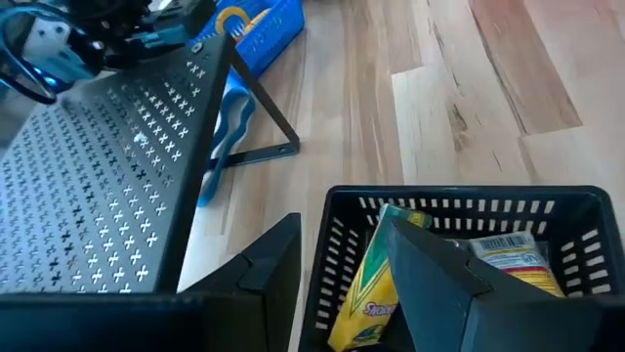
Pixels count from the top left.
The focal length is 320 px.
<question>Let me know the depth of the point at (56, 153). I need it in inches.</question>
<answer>9.3 in</answer>
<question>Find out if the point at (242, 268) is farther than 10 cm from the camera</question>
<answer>no</answer>
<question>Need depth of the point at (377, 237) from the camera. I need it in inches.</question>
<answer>7.2 in</answer>
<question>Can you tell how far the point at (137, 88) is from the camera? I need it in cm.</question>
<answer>23.0 cm</answer>
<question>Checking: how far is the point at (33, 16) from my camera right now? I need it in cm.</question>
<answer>24.5 cm</answer>
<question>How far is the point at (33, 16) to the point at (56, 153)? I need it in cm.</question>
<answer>11.0 cm</answer>
